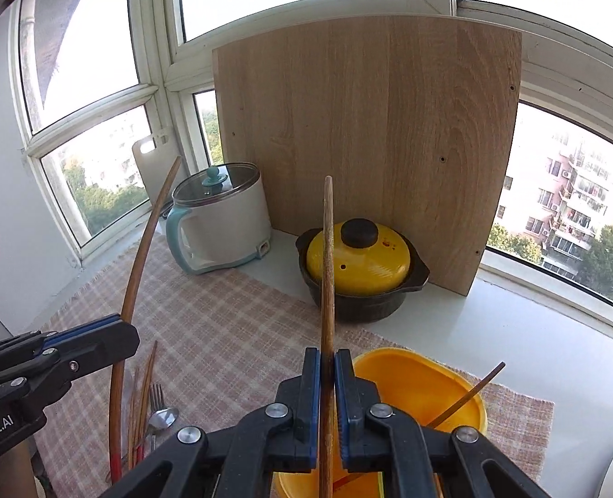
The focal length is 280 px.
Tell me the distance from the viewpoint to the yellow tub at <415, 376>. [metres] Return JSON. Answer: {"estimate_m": 0.195}
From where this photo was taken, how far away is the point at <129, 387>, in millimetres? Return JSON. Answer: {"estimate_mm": 325}
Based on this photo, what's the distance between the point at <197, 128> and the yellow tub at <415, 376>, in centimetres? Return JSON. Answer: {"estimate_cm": 83.8}
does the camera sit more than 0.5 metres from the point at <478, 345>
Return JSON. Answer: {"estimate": false}
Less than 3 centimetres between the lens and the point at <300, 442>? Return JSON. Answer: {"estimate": false}
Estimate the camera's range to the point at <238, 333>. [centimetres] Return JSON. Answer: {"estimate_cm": 39.2}
